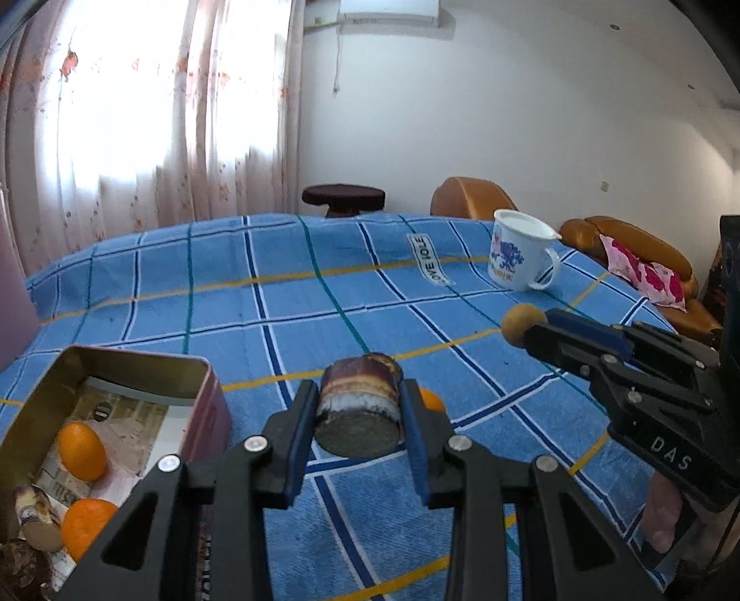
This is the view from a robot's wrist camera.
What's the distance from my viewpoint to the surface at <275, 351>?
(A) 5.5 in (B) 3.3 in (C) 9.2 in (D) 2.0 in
(C) 9.2 in
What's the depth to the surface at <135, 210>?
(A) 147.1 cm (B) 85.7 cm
(B) 85.7 cm
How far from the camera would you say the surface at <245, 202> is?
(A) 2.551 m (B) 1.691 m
(B) 1.691 m
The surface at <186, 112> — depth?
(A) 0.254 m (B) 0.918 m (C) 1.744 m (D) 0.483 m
(B) 0.918 m
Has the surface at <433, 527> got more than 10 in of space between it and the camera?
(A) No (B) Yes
(A) No
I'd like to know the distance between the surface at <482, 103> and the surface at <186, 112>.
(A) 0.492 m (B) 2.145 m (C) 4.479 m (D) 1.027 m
(B) 2.145 m
